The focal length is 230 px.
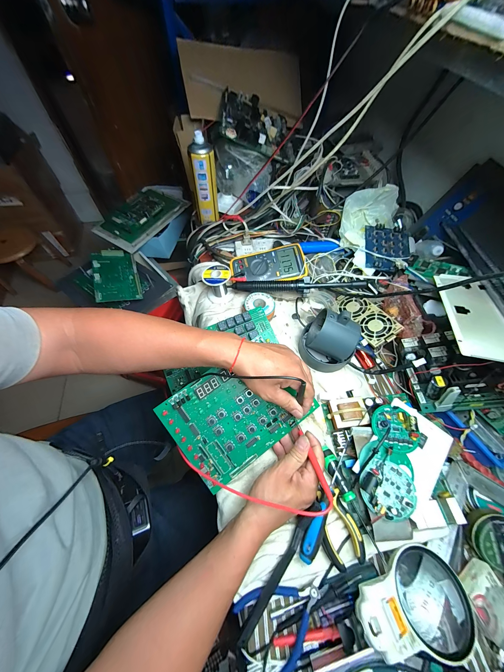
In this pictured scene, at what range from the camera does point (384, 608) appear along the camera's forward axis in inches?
10.34

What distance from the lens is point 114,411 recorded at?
537 millimetres

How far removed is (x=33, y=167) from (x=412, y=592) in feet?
6.623

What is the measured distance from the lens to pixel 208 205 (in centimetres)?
65.4

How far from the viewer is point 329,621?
28.6 cm

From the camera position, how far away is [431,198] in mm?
622

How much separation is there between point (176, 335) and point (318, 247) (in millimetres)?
454

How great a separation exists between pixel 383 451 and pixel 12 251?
1.694m

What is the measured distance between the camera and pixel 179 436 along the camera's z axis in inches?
13.76

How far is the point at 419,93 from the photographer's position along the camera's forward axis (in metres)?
0.581

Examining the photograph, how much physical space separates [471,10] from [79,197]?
1867mm

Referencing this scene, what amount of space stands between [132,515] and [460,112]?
1.006 metres

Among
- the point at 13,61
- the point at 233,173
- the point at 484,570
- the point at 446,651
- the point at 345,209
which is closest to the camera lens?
the point at 446,651

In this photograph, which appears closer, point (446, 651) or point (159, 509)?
point (446, 651)

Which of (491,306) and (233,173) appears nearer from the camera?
(491,306)

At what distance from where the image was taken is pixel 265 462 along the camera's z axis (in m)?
0.374

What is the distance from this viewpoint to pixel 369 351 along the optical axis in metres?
0.445

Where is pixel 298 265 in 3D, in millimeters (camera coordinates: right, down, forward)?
(110, -167, 547)

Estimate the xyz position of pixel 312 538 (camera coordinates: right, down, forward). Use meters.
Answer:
(0.080, 0.271, 0.306)

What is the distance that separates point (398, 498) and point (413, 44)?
0.618m

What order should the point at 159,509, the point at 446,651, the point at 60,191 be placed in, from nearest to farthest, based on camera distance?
1. the point at 446,651
2. the point at 159,509
3. the point at 60,191

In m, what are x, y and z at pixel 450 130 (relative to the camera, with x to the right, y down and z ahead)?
(0.454, -0.470, 0.526)

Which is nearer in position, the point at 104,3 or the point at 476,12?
the point at 476,12
